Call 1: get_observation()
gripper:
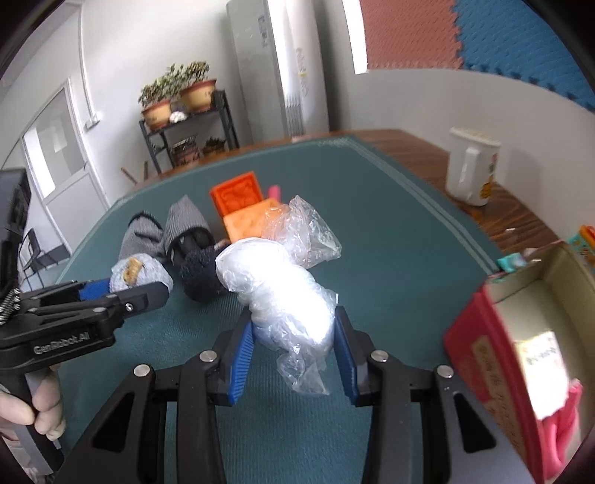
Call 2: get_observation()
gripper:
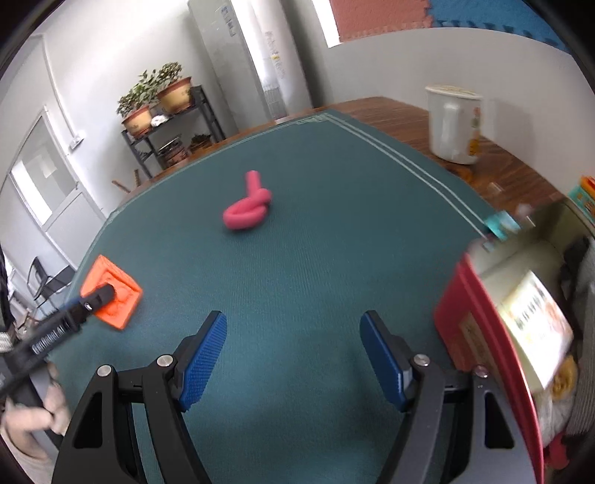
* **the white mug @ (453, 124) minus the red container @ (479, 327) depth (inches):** 4.8
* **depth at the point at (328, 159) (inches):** 12.7
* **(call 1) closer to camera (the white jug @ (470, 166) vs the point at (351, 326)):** point at (351, 326)
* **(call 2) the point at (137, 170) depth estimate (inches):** 61.4
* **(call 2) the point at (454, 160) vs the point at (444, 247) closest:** point at (444, 247)
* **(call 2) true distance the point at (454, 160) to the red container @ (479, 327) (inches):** 10.4
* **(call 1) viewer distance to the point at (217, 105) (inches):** 46.5
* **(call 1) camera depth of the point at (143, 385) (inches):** 2.2
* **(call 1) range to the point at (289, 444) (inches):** 4.1
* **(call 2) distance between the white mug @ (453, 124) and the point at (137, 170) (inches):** 84.0
